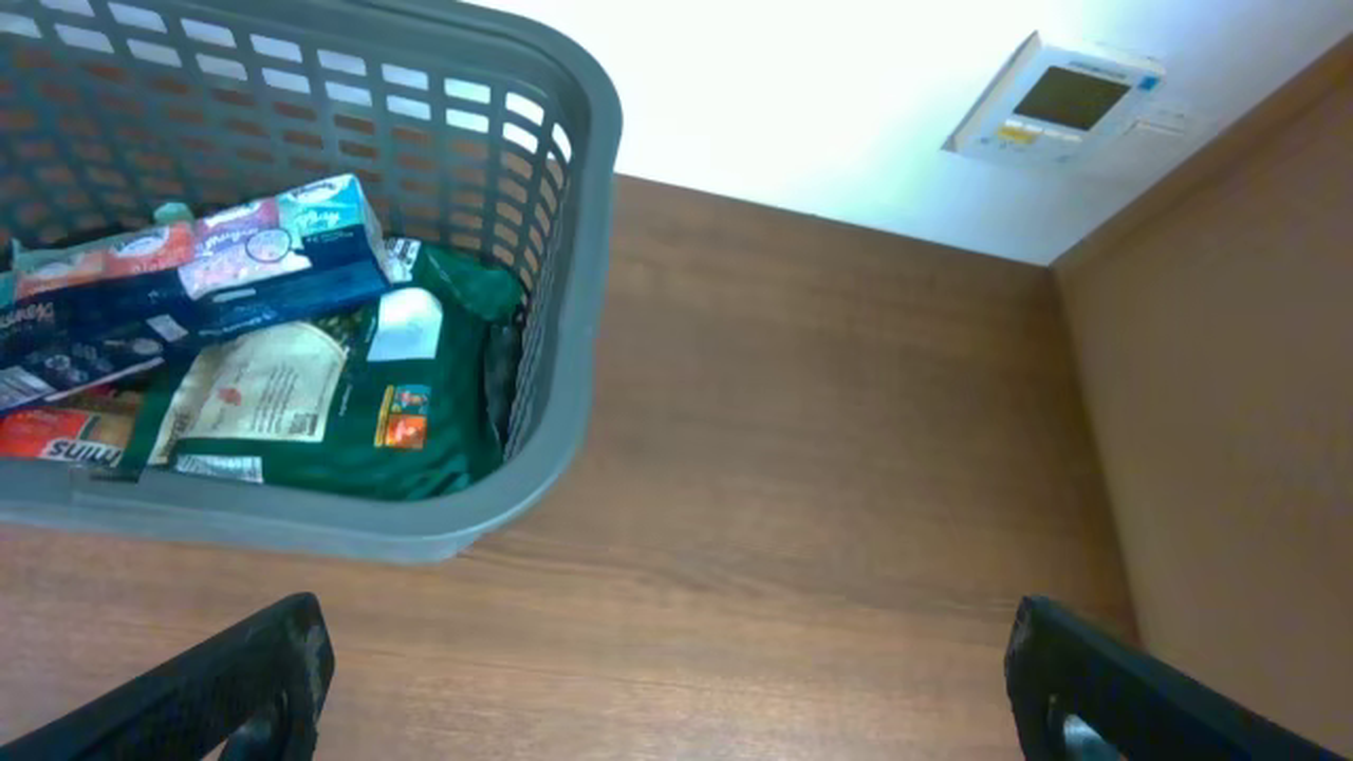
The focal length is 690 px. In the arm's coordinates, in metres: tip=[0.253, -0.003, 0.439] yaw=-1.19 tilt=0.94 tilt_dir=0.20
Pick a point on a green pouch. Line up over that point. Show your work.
Green pouch: at (330, 404)
Going straight down, the gripper lands at: (518, 716)
Offset right in the image ≈ -0.139 m
Offset up in the image ≈ 0.169 m
Image right, in the arm's axes = (cos(yaw), sin(yaw)) = (cos(-1.19), sin(-1.19)) = (0.372, -0.928)
Image up, in the arm's axes = (-sin(yaw), cos(yaw)) = (0.928, 0.372)
Move = offset right × image right + offset up × image up = -0.139 × (0.372, -0.928) + 0.169 × (0.928, 0.372) = (0.105, 0.192) m
Target = tip + move = (0.253, -0.003) + (0.105, 0.192) = (0.358, 0.189) m
Length of the move = √(0.105² + 0.192²) = 0.219 m
Lined up before moving (within 0.02 m)? 0.219 ≥ 0.02, so no
